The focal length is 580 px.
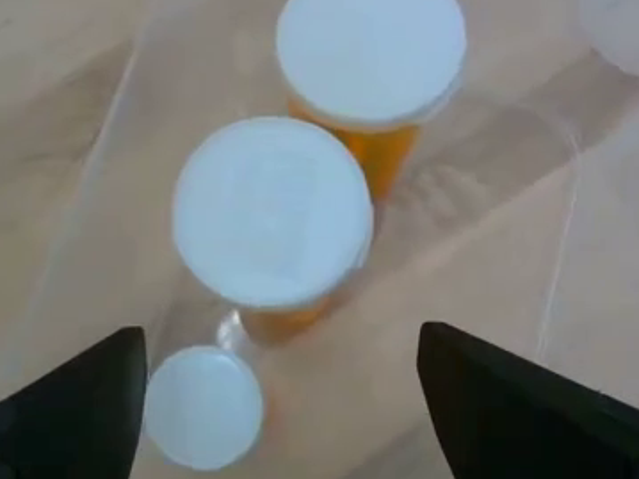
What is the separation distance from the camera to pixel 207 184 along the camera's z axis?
129 millimetres

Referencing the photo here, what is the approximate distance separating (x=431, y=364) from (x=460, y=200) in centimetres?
11.4

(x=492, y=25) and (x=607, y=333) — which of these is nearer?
(x=607, y=333)

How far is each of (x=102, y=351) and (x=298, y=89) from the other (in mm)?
78

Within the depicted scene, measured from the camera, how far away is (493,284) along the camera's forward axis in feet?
0.66

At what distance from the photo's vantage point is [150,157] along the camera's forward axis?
0.20m

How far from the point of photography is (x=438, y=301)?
0.20 m

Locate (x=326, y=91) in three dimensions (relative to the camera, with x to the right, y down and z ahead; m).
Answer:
(0.001, -0.034, 0.137)

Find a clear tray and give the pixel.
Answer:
(118, 136)

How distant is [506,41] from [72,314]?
185 millimetres

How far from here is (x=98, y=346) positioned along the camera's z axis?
0.300 ft

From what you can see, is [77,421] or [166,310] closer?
[77,421]

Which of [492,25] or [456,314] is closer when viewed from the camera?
[456,314]

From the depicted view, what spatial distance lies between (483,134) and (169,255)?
0.12 m

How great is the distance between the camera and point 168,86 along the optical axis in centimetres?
21.2

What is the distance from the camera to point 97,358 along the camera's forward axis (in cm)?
8.4

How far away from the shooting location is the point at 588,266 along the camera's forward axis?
20.7 cm

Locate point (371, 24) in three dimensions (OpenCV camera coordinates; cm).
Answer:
(1.2, -5.1, 14.2)
